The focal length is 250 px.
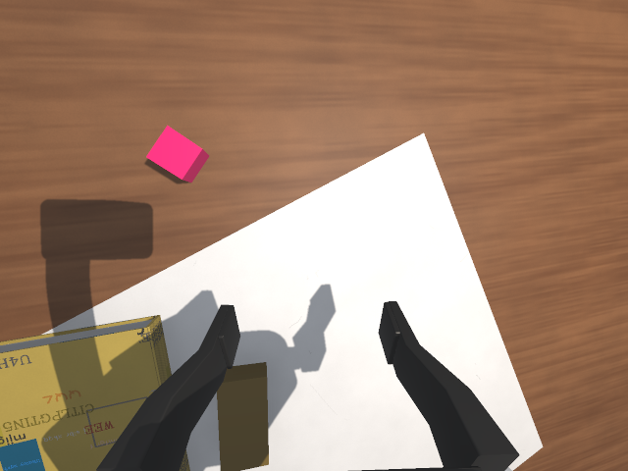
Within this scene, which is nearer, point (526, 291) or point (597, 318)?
point (526, 291)

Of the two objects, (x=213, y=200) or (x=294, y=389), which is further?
(x=294, y=389)

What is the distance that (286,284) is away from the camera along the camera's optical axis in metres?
0.183

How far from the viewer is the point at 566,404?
0.861ft

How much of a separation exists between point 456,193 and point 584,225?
5.77 inches

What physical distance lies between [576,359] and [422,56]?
0.331 metres

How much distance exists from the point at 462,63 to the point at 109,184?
0.263 meters

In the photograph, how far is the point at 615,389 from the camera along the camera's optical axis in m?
0.276

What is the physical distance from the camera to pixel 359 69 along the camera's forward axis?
0.578 feet

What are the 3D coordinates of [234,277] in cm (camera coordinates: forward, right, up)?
(17.4, -5.6, -2.9)

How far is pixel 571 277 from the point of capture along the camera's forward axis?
0.242 m

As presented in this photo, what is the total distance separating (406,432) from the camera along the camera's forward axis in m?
0.222

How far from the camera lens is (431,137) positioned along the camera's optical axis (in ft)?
0.636

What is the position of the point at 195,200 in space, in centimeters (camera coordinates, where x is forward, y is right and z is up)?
(16.4, -7.7, 2.3)

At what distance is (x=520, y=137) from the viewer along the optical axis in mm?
211

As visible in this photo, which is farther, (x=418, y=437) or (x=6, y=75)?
(x=418, y=437)

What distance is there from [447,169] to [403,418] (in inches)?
8.53
